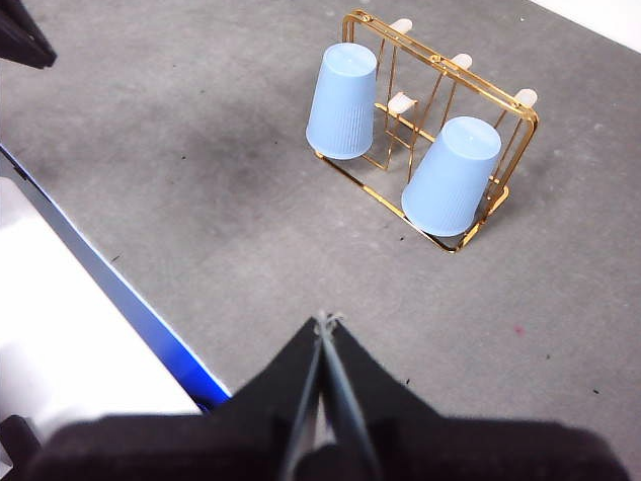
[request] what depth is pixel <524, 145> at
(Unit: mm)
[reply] 426 mm
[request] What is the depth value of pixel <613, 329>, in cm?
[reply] 48.0 cm
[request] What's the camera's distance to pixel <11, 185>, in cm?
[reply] 55.2 cm
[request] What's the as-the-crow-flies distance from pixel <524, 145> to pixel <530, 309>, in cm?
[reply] 17.9 cm
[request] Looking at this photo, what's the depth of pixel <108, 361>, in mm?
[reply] 446 mm
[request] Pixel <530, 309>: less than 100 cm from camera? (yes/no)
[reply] Yes
